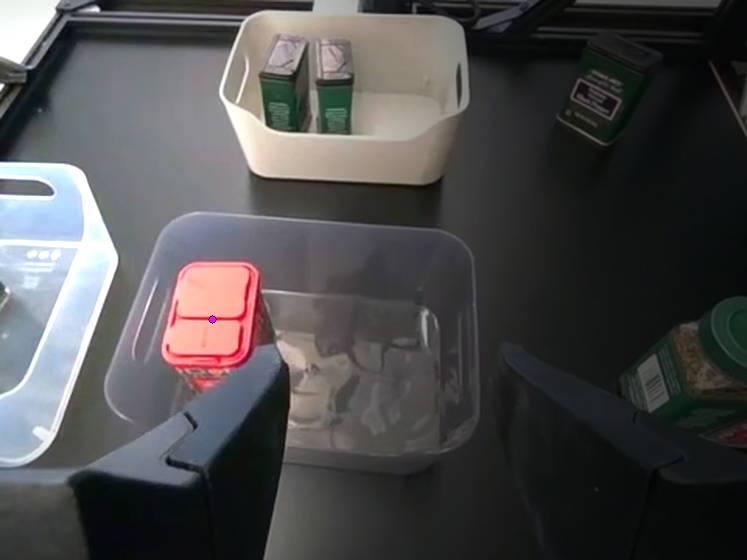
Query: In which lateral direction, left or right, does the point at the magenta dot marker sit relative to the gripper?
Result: Left
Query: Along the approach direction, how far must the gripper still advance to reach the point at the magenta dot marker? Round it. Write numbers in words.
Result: Sixteen centimetres
